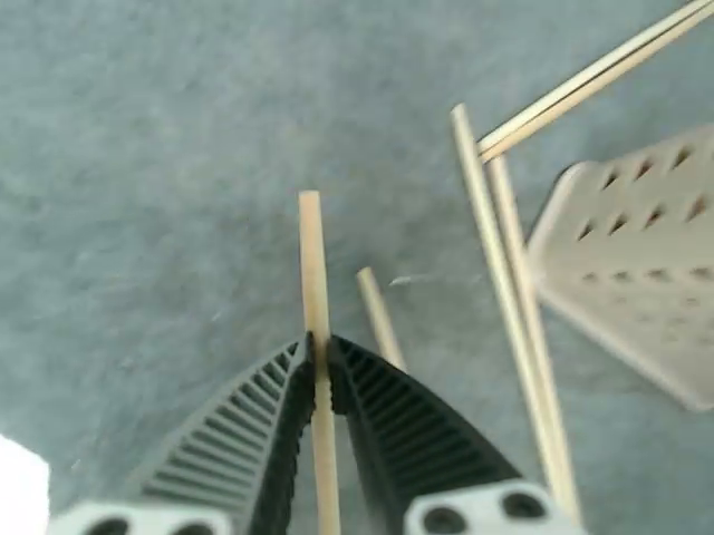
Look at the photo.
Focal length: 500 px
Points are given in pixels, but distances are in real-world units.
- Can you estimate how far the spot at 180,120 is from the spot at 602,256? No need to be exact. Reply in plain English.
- The spot at 180,120 lies at a distance from the spot at 602,256 of about 171 mm.
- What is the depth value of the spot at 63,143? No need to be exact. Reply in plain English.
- The spot at 63,143 is at a depth of 178 mm.
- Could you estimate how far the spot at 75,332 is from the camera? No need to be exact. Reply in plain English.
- The z-distance from the camera to the spot at 75,332 is 175 mm.
